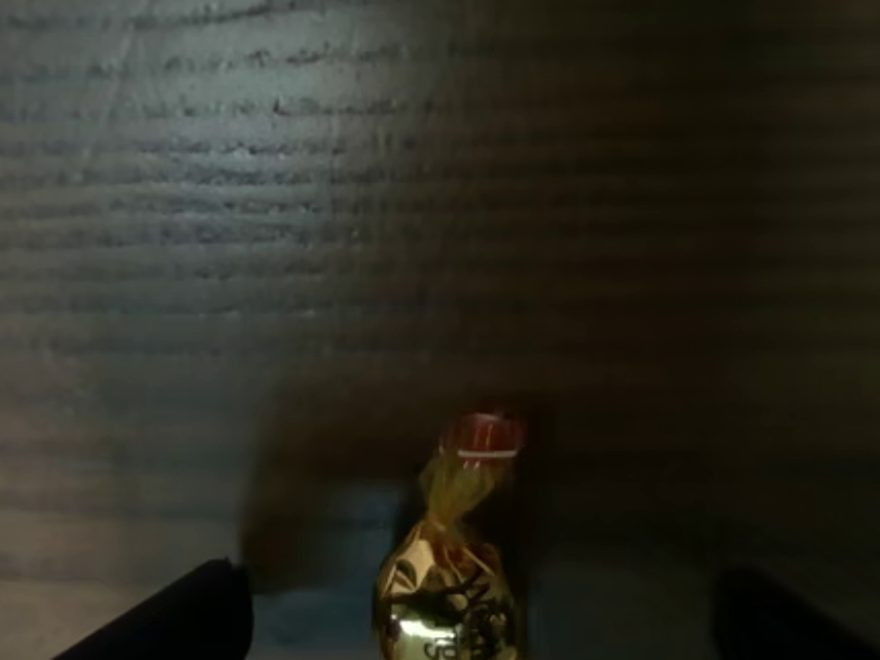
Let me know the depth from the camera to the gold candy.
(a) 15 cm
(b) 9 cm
b
